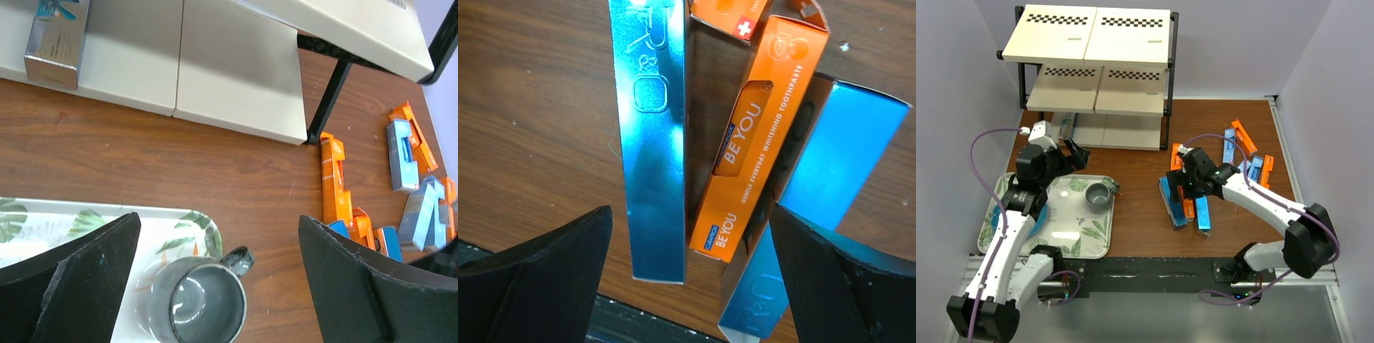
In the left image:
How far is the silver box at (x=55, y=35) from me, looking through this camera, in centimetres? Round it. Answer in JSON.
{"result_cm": 29}
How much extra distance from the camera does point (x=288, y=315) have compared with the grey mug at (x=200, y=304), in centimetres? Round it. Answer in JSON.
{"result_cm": 6}
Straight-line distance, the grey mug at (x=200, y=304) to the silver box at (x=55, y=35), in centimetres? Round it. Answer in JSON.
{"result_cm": 34}
